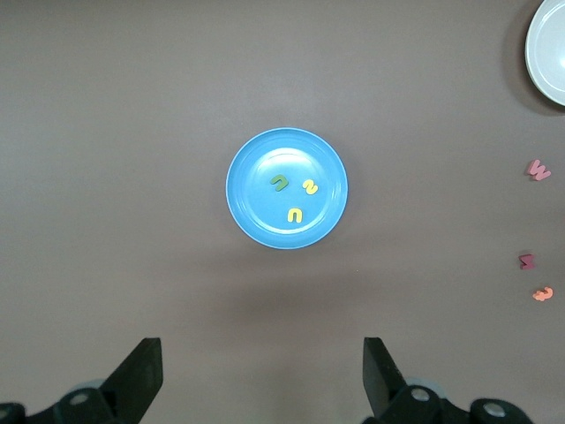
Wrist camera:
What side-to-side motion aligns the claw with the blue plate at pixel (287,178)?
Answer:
0.013 metres right
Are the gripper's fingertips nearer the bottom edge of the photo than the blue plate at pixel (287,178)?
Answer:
yes
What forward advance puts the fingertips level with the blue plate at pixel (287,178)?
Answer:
0.416 metres
